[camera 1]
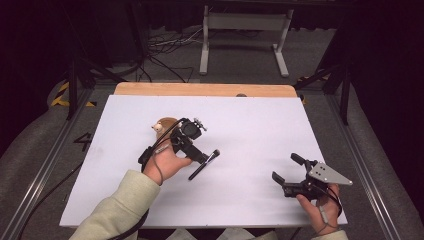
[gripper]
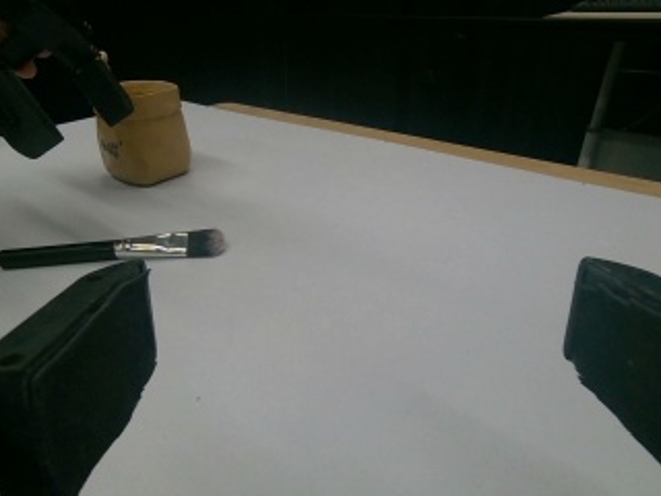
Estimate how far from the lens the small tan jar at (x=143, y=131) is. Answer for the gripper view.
37.0 cm
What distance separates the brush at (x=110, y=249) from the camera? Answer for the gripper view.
28.2 cm
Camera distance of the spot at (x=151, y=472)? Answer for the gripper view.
15.7 cm
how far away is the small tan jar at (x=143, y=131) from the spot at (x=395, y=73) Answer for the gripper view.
121.1 cm
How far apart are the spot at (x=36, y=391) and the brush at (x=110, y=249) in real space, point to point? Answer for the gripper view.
25.1 cm
